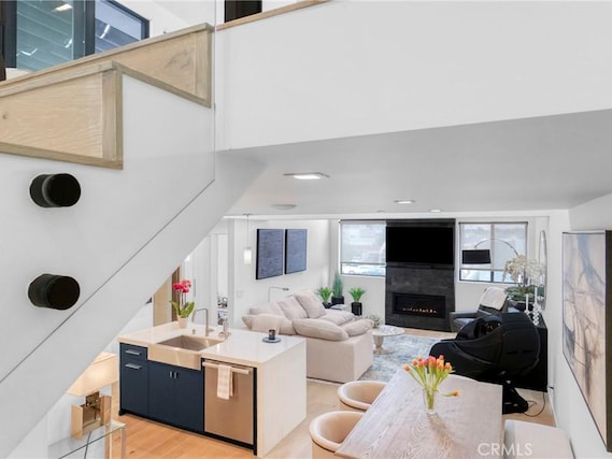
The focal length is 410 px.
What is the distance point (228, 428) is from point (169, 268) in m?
3.63

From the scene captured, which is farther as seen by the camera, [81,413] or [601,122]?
[81,413]

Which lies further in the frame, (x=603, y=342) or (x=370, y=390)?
(x=370, y=390)

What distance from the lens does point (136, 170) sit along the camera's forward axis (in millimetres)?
916

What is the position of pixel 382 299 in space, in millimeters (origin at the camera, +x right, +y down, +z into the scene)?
(1759, 1619, 9657)

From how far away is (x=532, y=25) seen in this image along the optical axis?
79 centimetres

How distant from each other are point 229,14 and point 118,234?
818 millimetres

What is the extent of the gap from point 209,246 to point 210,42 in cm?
713

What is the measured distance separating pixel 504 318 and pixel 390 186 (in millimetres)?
3894

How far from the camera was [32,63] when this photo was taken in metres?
2.72

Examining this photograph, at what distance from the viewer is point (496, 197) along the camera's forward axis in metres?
2.69

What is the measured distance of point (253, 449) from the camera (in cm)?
399

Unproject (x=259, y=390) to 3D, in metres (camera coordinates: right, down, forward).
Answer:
(-0.45, 1.55, 3.96)

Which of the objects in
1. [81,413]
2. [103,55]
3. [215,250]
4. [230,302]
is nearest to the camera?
[103,55]

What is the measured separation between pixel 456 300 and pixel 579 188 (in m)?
7.44

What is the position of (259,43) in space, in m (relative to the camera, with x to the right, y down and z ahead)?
(-0.12, -0.47, 1.05)

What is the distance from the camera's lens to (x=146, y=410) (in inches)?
179

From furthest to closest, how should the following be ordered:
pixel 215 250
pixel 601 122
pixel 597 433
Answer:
pixel 215 250 → pixel 597 433 → pixel 601 122

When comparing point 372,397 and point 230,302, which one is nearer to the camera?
point 372,397

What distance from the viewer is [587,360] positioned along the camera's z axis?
7.12 feet

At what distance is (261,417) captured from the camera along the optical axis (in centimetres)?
397

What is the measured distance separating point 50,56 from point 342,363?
192 inches

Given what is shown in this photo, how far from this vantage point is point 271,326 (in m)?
6.02
